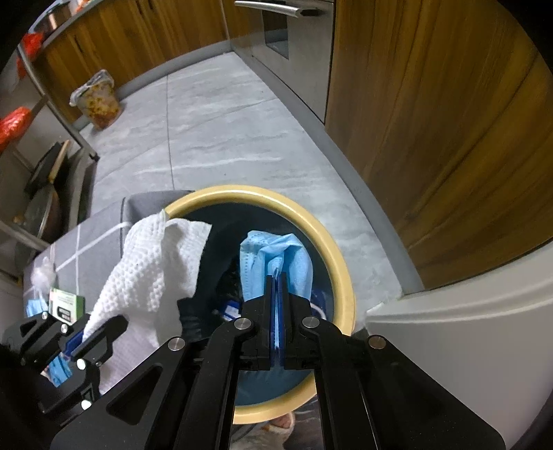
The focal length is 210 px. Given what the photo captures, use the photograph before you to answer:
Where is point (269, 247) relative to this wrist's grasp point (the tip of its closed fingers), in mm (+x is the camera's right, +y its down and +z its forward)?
(-6, -25, 2)

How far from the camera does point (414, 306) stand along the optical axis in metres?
0.252

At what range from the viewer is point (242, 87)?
77.6 centimetres

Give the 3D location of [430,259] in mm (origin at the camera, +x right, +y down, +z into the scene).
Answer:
(261, 52, 291)

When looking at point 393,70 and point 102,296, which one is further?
point 393,70

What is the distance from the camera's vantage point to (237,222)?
0.906 ft

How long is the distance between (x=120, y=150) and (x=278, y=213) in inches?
34.90

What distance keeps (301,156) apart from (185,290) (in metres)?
0.537

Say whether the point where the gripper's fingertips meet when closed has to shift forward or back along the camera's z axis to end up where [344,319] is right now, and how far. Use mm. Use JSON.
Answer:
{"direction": "forward", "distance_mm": 45}

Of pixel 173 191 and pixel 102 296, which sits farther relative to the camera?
pixel 173 191

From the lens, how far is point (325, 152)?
22.50 inches

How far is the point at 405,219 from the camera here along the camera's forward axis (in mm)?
330

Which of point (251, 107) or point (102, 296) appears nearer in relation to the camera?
point (102, 296)

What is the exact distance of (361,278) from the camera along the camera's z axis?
1.473 feet

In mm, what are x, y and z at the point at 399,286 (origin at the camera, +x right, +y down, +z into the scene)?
(288, 135, 430)

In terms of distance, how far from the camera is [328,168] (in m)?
0.566

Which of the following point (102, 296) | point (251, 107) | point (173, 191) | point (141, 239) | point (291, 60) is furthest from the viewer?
point (251, 107)

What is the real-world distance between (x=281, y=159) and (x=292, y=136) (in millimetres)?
101

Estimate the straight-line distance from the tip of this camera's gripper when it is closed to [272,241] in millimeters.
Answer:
29

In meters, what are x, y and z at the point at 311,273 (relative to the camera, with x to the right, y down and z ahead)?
(0.021, 0.027, 0.128)

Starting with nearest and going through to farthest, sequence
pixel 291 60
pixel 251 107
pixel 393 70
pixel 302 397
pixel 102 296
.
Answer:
pixel 102 296 → pixel 302 397 → pixel 393 70 → pixel 291 60 → pixel 251 107

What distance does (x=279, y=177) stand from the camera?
56.5 centimetres

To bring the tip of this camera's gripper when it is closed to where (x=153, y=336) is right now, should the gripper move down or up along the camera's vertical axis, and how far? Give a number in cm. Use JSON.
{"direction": "down", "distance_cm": 4.2}

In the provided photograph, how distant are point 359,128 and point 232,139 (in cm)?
42.6

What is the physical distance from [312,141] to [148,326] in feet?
2.059

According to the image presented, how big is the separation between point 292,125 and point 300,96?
0.417 feet

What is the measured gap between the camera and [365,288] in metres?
0.440
